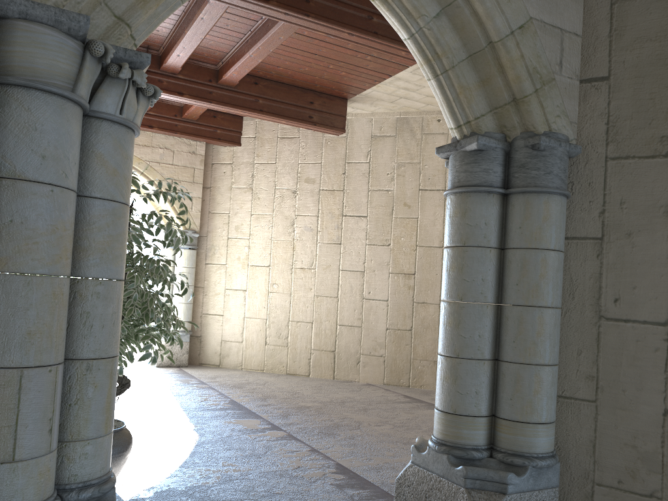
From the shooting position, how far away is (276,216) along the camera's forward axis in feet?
24.5

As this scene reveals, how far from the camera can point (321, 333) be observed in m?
7.23

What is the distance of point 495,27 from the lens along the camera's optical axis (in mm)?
2226

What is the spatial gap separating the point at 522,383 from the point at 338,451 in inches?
74.9

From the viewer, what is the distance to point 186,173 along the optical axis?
7.45 m

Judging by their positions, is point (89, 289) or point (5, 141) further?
point (89, 289)

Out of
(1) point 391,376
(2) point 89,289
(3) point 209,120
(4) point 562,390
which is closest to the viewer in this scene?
(2) point 89,289

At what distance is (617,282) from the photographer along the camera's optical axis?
7.81 ft

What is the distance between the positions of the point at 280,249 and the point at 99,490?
5.85 m

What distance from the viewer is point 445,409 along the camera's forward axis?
242 centimetres

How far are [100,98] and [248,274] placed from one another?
5938mm

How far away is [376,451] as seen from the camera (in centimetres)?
396

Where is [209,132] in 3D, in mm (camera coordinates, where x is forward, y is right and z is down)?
(7463, -1605, -1868)

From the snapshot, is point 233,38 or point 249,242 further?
point 249,242

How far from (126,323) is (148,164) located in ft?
16.1

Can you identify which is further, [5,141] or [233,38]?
[233,38]

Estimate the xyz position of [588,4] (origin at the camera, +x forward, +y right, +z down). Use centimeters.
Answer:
(251, 111, -118)

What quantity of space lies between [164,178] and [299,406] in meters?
3.63

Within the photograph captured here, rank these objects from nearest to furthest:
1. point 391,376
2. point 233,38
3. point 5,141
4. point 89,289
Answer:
point 5,141 → point 89,289 → point 233,38 → point 391,376

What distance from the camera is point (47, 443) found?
59.0 inches

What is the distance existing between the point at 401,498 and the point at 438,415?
1.54 feet

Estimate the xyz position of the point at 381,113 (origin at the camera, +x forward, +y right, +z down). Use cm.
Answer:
(715, 59, -203)

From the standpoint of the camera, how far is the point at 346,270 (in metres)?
7.19
